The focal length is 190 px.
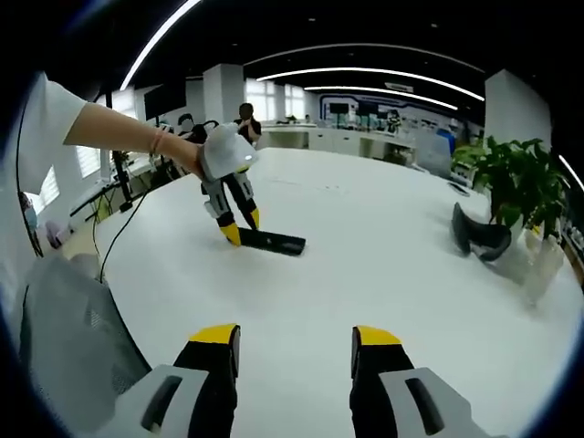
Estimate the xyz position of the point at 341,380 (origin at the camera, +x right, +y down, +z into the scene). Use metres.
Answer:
(0.050, 0.154, 0.155)

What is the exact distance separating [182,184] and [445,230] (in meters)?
0.927

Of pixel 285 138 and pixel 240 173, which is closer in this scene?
pixel 240 173

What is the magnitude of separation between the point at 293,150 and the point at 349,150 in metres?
1.519

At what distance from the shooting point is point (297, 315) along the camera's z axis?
22.9cm

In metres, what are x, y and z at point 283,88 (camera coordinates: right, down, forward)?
(-0.298, -4.141, 4.371)

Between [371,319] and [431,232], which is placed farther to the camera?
[431,232]

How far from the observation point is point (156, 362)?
0.499 feet

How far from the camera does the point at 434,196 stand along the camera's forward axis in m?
0.557

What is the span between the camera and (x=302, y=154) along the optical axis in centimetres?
101.8

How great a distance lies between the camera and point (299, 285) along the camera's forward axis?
0.891 feet

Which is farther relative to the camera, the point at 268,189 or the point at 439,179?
the point at 439,179

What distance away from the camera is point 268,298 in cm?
25.2

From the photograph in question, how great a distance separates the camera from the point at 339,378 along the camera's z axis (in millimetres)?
157

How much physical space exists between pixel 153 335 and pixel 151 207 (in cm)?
50.2

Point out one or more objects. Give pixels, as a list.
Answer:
- potted plant (517, 187)

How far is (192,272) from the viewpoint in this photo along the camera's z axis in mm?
290

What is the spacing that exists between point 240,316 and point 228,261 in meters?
0.114
